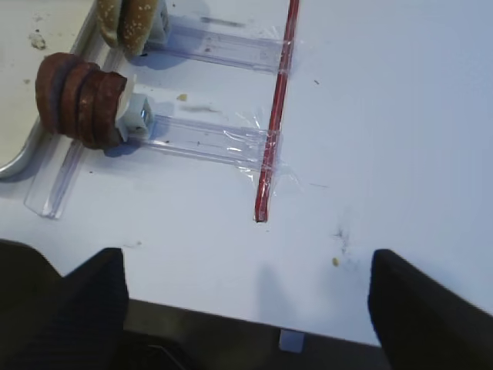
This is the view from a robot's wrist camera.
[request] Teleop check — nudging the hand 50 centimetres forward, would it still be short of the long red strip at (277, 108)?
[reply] No
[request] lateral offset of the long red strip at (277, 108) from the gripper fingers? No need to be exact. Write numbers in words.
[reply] Three centimetres to the right
